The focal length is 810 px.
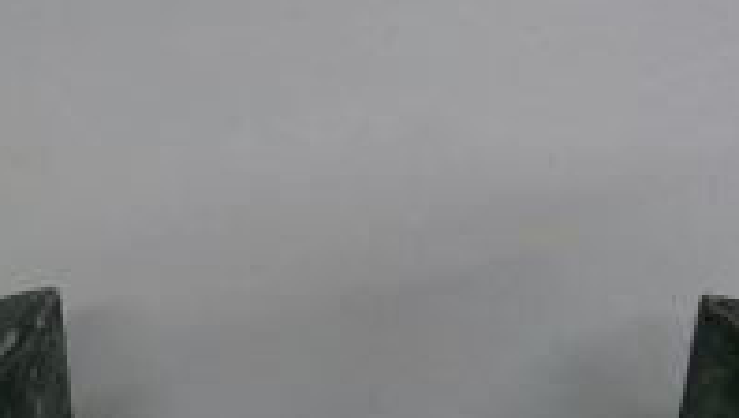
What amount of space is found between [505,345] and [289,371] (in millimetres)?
31

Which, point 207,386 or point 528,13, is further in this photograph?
point 528,13

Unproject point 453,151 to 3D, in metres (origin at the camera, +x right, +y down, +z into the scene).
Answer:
(0.013, -0.009, 0.134)

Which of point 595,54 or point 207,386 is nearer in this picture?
point 207,386

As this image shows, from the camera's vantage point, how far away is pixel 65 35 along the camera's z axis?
0.143m

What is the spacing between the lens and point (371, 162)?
0.132 metres

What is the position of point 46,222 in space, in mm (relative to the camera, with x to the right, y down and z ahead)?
(-50, 2, 122)

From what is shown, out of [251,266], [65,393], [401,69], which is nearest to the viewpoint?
[65,393]

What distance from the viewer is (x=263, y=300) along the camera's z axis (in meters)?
0.117

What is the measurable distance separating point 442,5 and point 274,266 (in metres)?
0.062

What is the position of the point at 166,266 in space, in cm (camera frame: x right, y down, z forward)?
(-3.1, 0.9, 11.9)

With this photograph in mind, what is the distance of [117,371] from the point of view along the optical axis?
11.0 centimetres

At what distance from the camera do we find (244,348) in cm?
11.3

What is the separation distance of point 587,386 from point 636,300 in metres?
0.016

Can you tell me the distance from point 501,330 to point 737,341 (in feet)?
0.124

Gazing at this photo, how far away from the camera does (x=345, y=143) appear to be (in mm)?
134

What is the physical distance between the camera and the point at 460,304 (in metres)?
0.119

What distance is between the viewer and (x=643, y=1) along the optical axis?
6.16 inches

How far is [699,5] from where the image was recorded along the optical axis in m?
0.157

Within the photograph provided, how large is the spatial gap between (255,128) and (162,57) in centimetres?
2.3

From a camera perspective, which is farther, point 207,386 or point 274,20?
point 274,20

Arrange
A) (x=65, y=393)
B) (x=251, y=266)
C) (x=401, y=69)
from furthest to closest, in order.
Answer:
(x=401, y=69) > (x=251, y=266) > (x=65, y=393)
